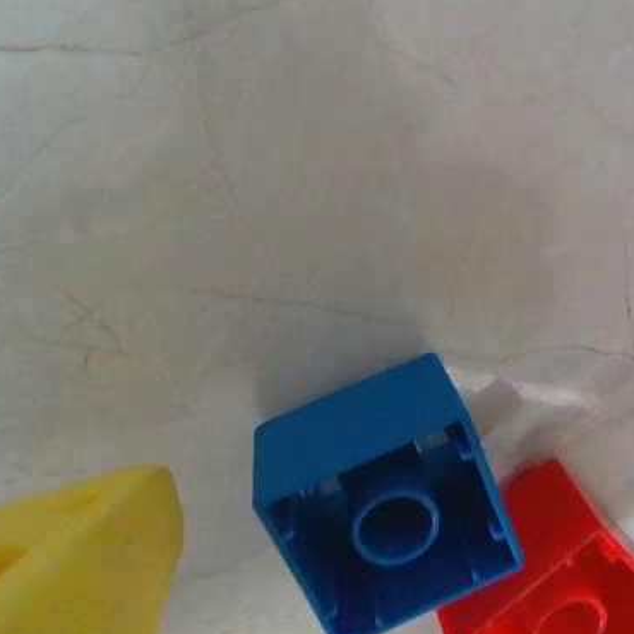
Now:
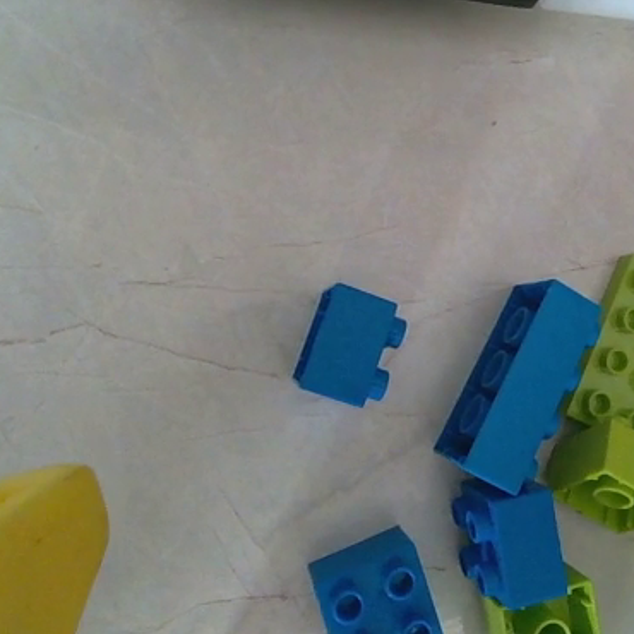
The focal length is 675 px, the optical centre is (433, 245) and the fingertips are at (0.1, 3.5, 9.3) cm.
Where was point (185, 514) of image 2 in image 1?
[598, 197]
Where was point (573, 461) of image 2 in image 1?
out of view
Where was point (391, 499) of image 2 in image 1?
out of view
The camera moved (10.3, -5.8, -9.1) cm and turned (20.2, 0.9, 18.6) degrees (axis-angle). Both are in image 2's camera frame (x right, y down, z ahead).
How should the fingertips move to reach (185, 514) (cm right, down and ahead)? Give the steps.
Match in image 1: (598, 197)
Lens distortion: small
Corrected for the turn = (598, 197) rotated by (-20.2, -0.9, -18.6) degrees = (605, 385)
Parallax in x = 605 - 185 = 420 px
Pixels from centre = 605 - 433 = 172 px
Depth = (focal length * move right - pixels from centre * move ahead) / parallax = (675 * 10.3 - 172 * (-9.1)) / 420 = (6952.5 - (-1565.2)) / 420 = 8517.7 / 420 = 20.3 cm
Right of the camera = (x - centre x) * depth / focal length = (185 - 433) * 20.3 / 675 = -7.5 cm
Down from the camera = (y - centre y) * depth / focal length = (514 - 245) * 20.3 / 675 = 8.1 cm
Offset = (right, down, depth) - fingertips = (-7.5, 8.1, 20.3) - (0.1, 3.5, 9.3) = (-7.6, 4.6, 11.0) cm
Between the fingers? no
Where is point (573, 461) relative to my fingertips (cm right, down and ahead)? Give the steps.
Match in image 1: out of view, so can't triangulate
Estimated depth ~ 21.9 cm
Right of the camera = (x - centre x) * depth / focal length = (573 - 433) * 21.9 / 675 = 4.5 cm
Down from the camera = (y - centre y) * depth / focal length = (461 - 245) * 21.9 / 675 = 7.0 cm
Offset = (right, down, depth) - fingertips = (4.5, 7.0, 21.9) - (0.1, 3.5, 9.3) = (4.4, 3.5, 12.6) cm
Between the fingers? no
